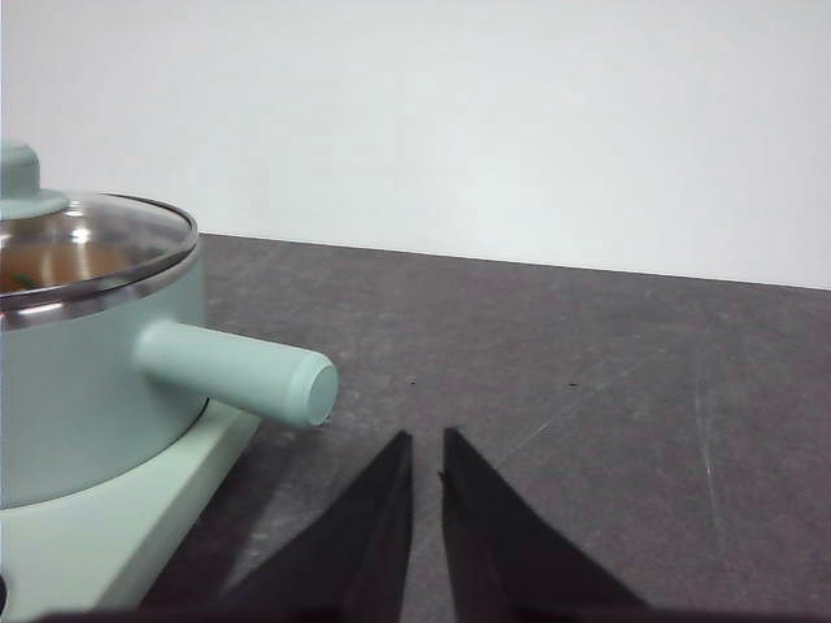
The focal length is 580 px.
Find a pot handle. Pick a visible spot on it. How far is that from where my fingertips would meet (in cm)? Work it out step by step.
Where the fingertips would meet: at (430, 450), depth ≈ 12.3 cm
Pot handle: at (287, 383), depth ≈ 22.5 cm
Forward = object depth − fingertip depth = 22.5 − 12.3 = 10.2 cm
Right of the fingertips ≈ -5.4 cm
Down from the fingertips ≈ -0.1 cm
Total distance = √(forward² + right² + down²) = √(10.2² + (-5.4)² + (-0.1)²) = 11.5 cm
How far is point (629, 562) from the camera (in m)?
0.30
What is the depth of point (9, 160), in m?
0.25
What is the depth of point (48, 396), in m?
0.23
